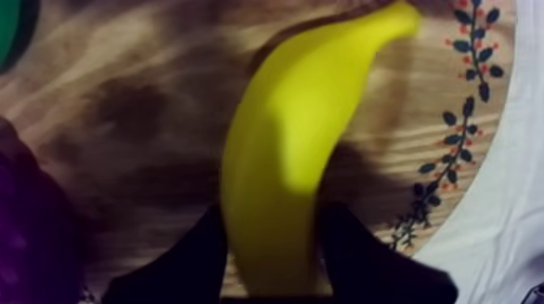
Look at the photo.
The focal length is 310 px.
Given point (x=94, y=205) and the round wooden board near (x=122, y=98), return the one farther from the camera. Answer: Point (x=94, y=205)
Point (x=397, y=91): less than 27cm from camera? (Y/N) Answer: Y
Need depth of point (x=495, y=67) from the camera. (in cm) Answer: Approximately 10.2cm
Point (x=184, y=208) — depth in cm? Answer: Approximately 13.5cm
